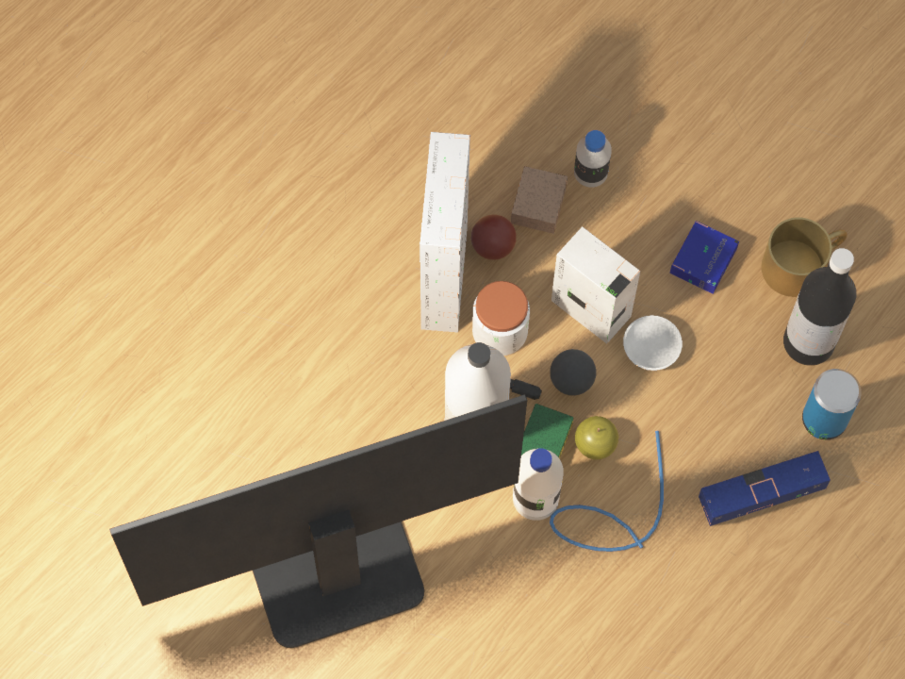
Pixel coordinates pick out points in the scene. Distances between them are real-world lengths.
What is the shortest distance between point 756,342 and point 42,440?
3.416 ft

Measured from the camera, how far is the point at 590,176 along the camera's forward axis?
137.28 inches

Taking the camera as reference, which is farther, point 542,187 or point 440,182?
point 542,187

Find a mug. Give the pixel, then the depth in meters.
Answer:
(797, 254), 3.478 meters

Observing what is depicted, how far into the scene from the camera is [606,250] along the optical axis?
10.812ft

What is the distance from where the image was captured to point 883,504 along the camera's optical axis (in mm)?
3341

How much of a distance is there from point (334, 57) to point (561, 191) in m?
0.421

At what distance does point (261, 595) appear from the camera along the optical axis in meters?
3.274

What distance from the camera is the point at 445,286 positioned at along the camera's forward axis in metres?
3.275

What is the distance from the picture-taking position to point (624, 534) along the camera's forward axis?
332.1 centimetres

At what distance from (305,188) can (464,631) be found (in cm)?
71.8

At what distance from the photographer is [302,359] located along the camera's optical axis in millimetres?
3415

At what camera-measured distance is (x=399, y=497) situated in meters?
3.069

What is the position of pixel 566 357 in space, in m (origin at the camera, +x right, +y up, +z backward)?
(0.162, -0.026, -3.351)

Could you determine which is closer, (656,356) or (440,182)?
(440,182)

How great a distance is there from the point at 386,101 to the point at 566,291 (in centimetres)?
43.8

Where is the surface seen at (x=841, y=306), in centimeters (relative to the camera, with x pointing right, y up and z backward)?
(53.5, 4.5, -323.4)

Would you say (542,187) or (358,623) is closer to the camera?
(358,623)

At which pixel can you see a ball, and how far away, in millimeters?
(572, 372), 3342 millimeters
